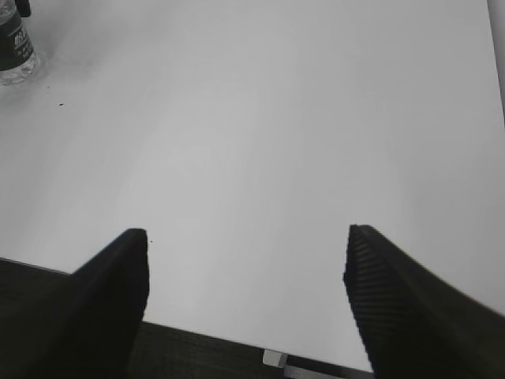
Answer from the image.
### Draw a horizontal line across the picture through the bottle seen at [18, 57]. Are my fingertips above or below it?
Below.

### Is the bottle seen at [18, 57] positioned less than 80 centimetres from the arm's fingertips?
Yep.

